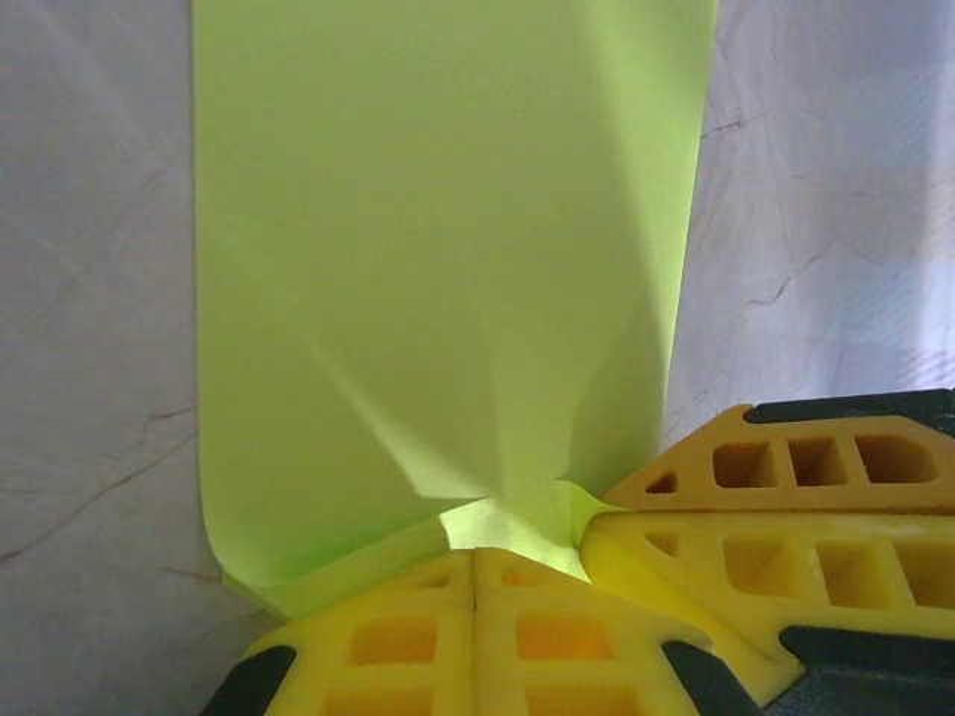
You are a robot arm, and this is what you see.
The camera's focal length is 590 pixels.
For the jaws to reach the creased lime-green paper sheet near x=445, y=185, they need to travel 0.4 centimeters left, 5.9 centimeters up and 1.4 centimeters forward.
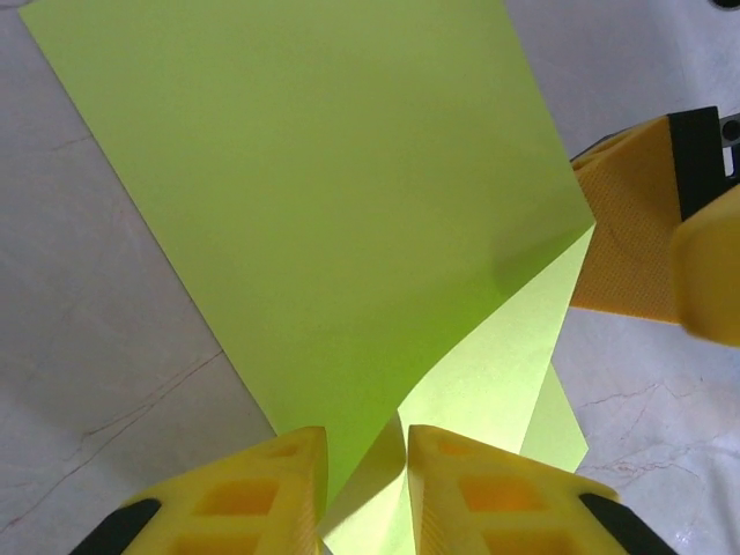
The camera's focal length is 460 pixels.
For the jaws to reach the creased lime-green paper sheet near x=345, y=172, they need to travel 0.6 centimeters left, 4.4 centimeters up and 5.6 centimeters forward.
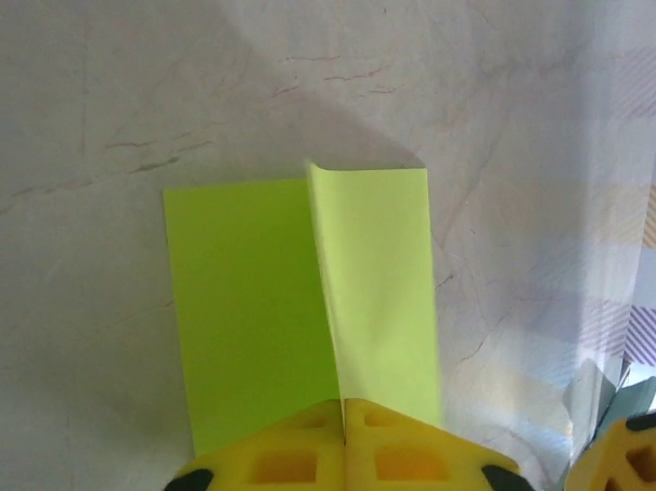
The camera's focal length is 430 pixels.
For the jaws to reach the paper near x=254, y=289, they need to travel 2.1 centimeters left, 2.2 centimeters up and 2.0 centimeters forward.
